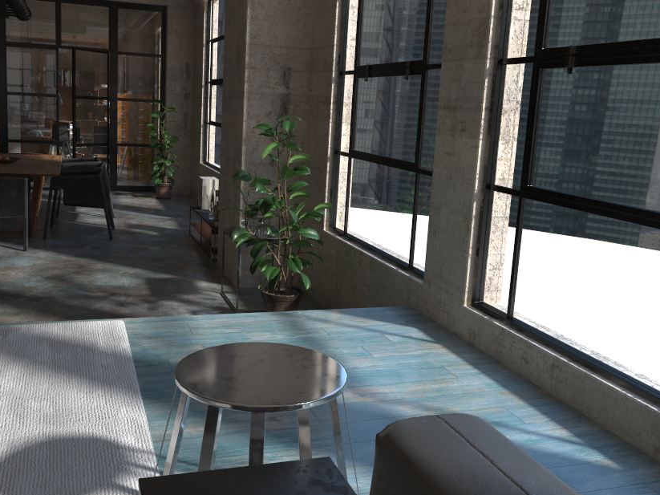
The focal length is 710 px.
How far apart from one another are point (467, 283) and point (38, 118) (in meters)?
9.72

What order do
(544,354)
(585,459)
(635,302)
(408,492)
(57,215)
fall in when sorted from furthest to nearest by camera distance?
(57,215), (544,354), (635,302), (585,459), (408,492)

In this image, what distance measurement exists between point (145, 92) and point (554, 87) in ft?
32.4

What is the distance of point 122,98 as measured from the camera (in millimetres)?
11823

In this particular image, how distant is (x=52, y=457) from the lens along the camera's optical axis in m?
2.29

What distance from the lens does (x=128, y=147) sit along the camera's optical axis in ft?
39.5

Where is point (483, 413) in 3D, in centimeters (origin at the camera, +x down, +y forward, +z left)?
(66, 286, -61)

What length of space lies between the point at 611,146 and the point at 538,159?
468mm

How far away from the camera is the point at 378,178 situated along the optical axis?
497 cm

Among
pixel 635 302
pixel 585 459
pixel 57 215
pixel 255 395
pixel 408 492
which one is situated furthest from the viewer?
pixel 57 215

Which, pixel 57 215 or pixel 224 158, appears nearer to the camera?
pixel 224 158

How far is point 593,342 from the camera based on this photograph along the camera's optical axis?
296 centimetres

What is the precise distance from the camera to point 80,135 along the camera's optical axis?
11304mm

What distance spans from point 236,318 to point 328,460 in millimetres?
2364

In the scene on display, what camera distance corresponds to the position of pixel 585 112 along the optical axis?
2970mm

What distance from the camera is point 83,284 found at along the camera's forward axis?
6.09m

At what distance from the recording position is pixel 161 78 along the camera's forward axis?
11965 millimetres

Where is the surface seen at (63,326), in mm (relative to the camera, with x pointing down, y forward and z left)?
(395, 3564, 1339)

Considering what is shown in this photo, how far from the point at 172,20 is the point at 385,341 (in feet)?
31.0

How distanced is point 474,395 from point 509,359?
0.44 m

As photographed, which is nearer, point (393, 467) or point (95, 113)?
point (393, 467)

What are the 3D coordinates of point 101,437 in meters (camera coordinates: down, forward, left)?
(0.65, 2.44, 0.78)

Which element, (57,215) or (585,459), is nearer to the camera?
(585,459)
